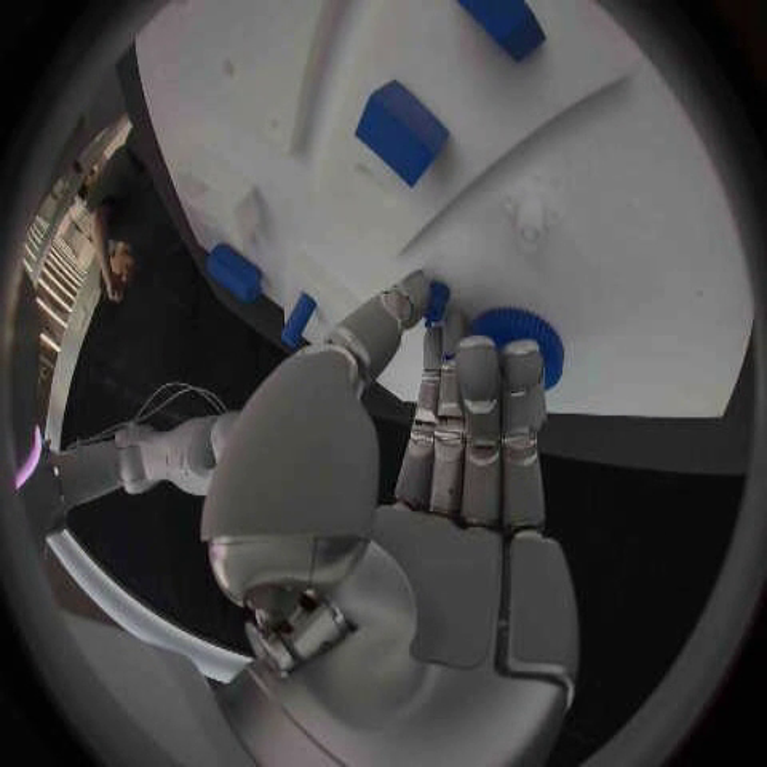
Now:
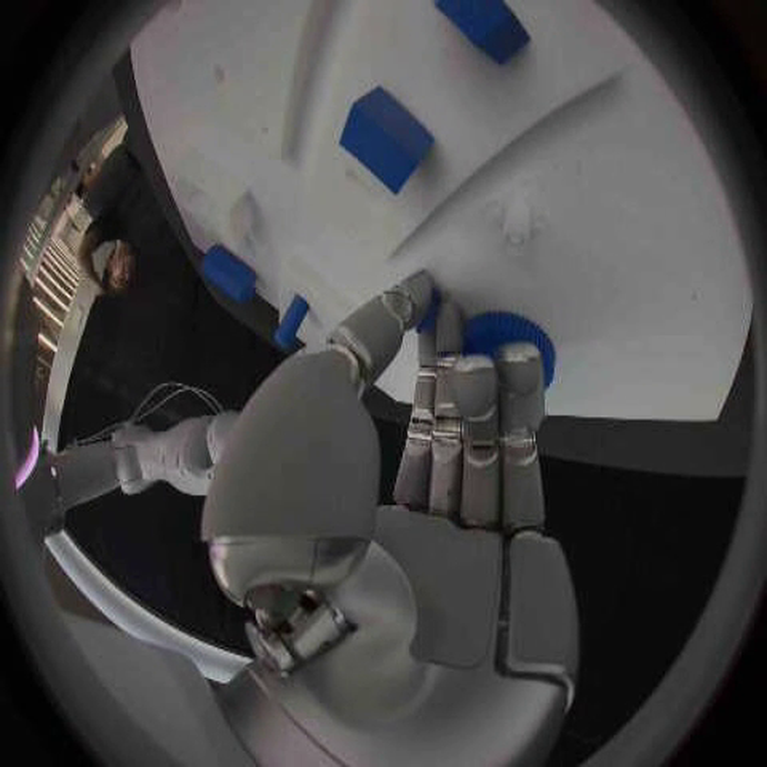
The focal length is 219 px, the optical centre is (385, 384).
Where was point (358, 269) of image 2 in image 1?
[367, 266]
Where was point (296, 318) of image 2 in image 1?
[302, 317]
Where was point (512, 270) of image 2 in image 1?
[523, 267]
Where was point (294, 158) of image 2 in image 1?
[304, 154]
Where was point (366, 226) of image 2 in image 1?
[377, 222]
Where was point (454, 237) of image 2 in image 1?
[466, 233]
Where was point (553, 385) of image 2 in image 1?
[561, 383]
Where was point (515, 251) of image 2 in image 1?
[526, 248]
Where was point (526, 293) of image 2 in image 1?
[537, 290]
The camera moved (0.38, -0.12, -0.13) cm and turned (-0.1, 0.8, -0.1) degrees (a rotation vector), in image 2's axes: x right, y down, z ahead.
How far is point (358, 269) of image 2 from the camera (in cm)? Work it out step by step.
Same point in image 1: (367, 266)
Lens distortion: too large to triangulate
Depth by eye ~ 12.6 cm
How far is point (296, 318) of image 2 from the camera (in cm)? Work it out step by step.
Same point in image 1: (302, 317)
Lens distortion: too large to triangulate
Depth by eye ~ 16.7 cm
